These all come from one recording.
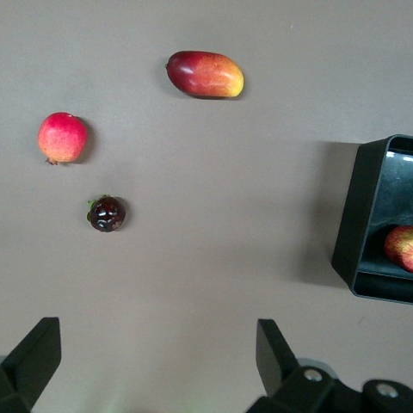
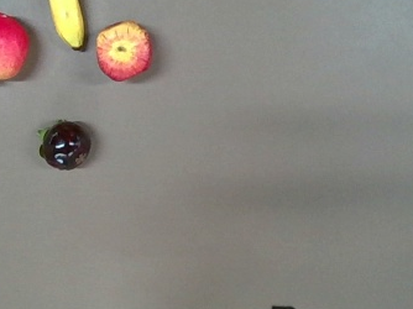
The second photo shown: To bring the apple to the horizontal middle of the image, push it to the right.
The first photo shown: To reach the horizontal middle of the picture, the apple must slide left.
